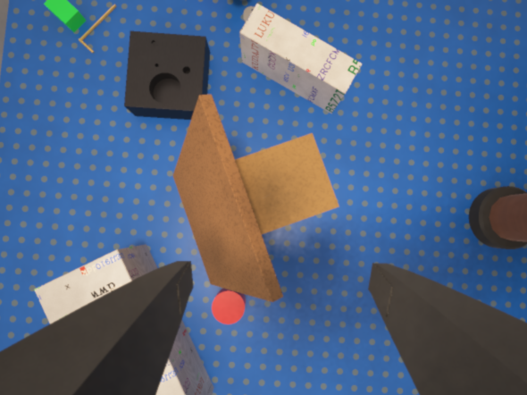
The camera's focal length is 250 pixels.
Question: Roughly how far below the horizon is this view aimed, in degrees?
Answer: 84°.

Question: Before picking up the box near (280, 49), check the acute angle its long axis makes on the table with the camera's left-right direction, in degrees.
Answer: 30°.

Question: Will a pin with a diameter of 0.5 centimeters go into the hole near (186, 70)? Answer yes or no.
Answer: Yes.

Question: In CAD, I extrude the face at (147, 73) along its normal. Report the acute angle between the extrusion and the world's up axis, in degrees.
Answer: 0°.

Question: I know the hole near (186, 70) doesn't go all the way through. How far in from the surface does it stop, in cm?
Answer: 1.0 centimeters.

